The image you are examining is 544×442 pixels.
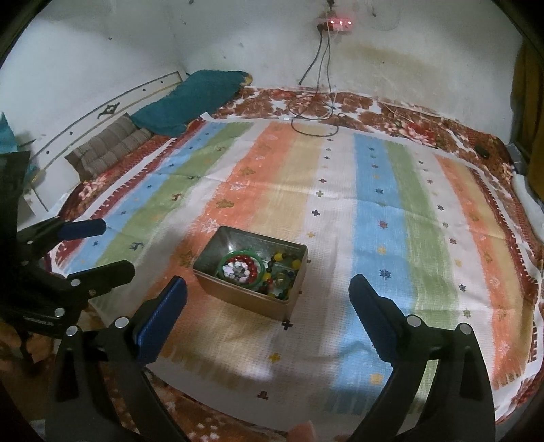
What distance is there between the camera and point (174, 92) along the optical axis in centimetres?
83.4

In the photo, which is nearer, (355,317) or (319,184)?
(355,317)

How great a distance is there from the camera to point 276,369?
0.215 meters

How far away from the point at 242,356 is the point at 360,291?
20.6cm

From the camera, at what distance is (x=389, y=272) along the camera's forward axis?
306mm

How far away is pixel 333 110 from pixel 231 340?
918 mm

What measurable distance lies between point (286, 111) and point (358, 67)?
1.502 ft

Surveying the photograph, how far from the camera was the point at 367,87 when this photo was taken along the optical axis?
31.74 inches

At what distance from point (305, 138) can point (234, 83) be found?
649mm

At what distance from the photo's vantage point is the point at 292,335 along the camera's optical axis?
0.831 feet

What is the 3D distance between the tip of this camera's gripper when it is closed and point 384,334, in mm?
76

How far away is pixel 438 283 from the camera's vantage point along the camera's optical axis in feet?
0.905

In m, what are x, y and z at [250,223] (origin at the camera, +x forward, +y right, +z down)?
(0.405, -0.040, 0.002)

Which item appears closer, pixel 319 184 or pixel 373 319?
pixel 373 319

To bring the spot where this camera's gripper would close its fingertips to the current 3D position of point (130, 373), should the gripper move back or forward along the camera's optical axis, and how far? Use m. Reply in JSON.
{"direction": "back", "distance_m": 0.086}

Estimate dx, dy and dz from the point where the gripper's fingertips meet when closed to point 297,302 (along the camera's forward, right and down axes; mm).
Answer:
(160, 37, 80)

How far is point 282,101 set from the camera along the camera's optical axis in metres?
0.875

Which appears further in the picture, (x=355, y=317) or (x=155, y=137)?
(x=155, y=137)

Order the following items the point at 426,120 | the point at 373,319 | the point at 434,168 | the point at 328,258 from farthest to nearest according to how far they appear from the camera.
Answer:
the point at 426,120
the point at 434,168
the point at 328,258
the point at 373,319

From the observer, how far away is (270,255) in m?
0.323

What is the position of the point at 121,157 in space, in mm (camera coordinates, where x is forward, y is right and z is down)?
(657, -601, -261)

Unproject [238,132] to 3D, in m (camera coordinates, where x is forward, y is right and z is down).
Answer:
(0.707, -0.119, -0.328)

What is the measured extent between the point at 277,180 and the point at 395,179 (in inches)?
12.52

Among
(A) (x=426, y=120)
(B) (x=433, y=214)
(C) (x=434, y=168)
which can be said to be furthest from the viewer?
(A) (x=426, y=120)

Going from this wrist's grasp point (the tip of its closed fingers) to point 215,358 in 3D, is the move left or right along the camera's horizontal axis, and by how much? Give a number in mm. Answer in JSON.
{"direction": "left", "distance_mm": 74}

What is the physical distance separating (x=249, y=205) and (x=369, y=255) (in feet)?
0.853

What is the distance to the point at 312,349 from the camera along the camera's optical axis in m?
0.234
